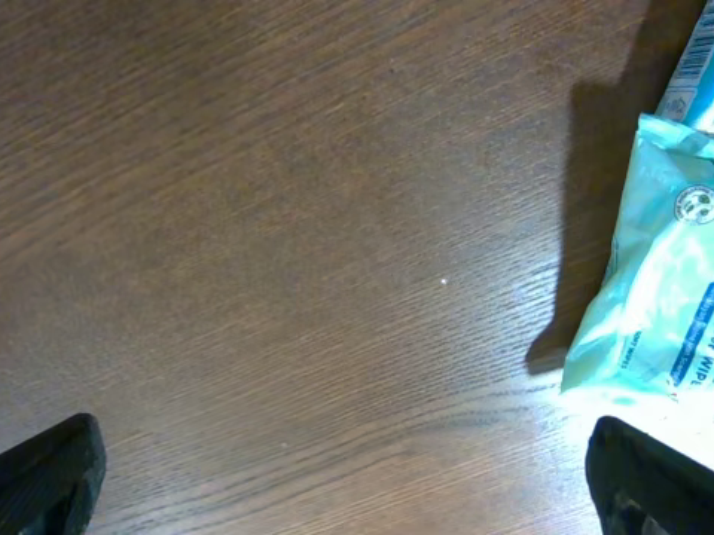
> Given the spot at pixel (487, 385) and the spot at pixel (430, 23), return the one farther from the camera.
the spot at pixel (487, 385)
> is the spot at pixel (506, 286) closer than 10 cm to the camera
no
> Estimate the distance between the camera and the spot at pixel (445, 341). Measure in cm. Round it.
roughly 23 cm
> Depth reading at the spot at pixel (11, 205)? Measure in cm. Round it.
roughly 20 cm
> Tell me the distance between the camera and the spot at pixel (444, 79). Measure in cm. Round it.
roughly 19 cm
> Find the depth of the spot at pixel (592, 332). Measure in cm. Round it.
roughly 21 cm
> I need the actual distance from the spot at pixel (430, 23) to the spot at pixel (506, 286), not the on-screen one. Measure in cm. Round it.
roughly 11 cm
